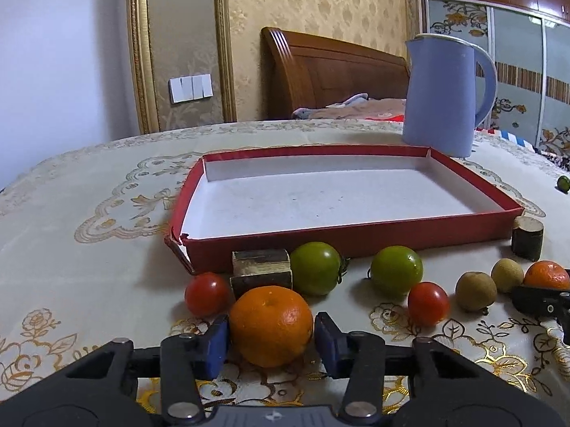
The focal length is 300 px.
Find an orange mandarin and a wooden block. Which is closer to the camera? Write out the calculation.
Orange mandarin: at (271, 323), depth ≈ 13.6 cm
Wooden block: at (261, 270), depth ≈ 17.5 cm
Comparison: 13.6 < 17.5
Closer to the camera: orange mandarin
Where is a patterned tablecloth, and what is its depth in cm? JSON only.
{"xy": [53, 262], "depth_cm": 23.4}
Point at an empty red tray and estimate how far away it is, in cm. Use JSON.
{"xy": [339, 240], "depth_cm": 21.1}
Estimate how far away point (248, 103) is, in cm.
120.8
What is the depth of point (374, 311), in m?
0.179
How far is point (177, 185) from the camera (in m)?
0.367
